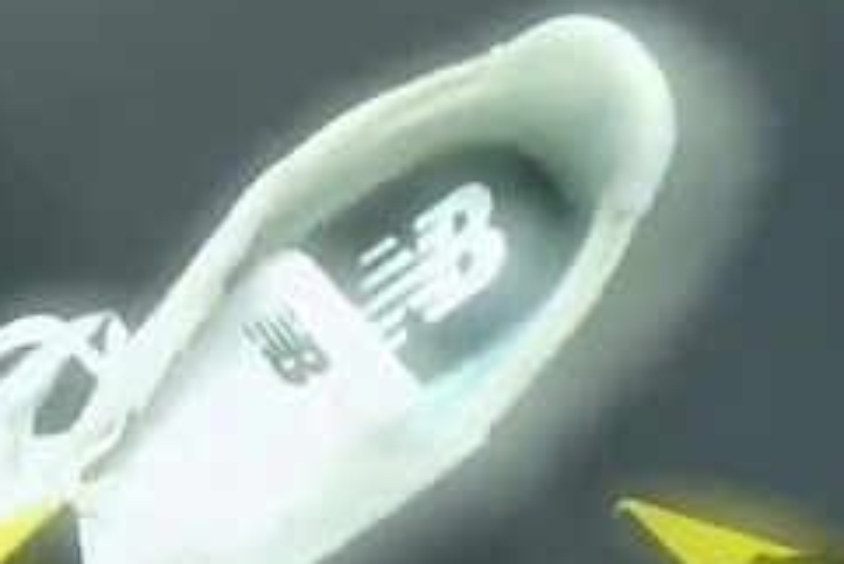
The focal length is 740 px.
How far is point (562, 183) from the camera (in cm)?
19.5
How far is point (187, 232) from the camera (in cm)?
25.9
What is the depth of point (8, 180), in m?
0.259
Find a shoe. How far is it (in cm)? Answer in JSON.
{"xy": [390, 289], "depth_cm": 21.8}
